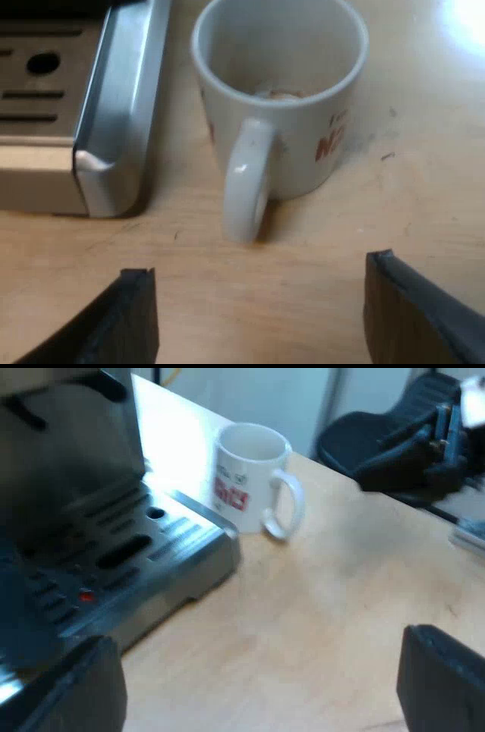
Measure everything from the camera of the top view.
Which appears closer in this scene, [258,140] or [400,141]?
[258,140]

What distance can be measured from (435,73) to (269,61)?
0.432 feet

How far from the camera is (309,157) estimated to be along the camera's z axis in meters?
0.244

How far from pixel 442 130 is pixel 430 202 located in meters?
0.057

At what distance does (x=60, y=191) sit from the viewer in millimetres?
252

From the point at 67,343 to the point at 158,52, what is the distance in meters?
0.248

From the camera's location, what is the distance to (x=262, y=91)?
0.999 ft

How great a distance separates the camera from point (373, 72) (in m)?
0.335

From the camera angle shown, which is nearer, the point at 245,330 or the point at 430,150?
the point at 245,330

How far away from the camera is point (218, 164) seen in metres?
0.284

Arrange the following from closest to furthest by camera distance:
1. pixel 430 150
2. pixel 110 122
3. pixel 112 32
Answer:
pixel 110 122
pixel 112 32
pixel 430 150

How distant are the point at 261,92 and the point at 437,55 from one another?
0.455 feet

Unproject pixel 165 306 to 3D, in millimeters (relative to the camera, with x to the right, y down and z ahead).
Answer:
(-47, 64, 259)

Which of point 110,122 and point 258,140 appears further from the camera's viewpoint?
point 110,122

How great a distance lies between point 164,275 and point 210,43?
13.1 centimetres

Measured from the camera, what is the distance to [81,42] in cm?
27.1

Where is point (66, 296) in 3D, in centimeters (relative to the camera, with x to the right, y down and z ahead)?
(-10.3, 6.0, 26.2)

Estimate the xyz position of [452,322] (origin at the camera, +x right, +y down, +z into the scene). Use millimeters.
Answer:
(35, 23, 80)

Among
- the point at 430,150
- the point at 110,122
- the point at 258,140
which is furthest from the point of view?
the point at 430,150

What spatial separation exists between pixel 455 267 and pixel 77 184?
215mm

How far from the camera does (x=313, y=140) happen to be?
230mm

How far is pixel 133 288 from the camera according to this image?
0.106 meters

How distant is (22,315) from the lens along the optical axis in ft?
0.844
